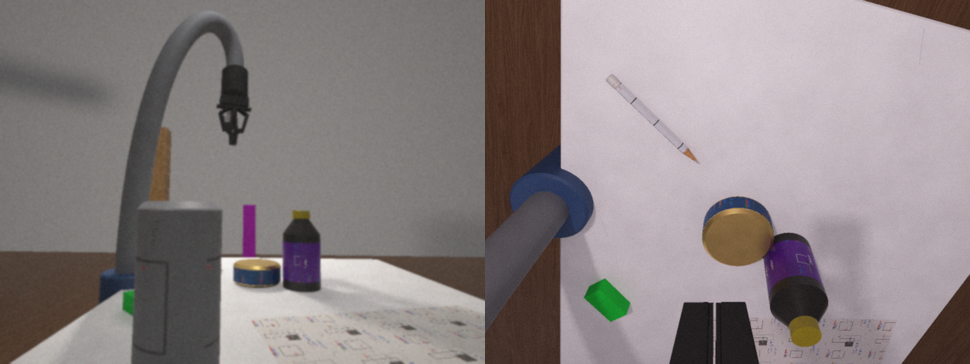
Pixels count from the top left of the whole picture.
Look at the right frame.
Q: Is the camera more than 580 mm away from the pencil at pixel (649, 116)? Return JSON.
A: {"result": false}
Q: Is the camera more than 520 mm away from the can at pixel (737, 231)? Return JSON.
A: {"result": false}
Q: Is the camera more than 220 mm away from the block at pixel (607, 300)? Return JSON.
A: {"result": true}
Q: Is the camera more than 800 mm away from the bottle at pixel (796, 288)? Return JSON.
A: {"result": false}
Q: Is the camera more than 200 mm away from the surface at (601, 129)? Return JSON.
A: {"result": true}
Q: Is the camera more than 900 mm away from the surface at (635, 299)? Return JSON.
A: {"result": false}
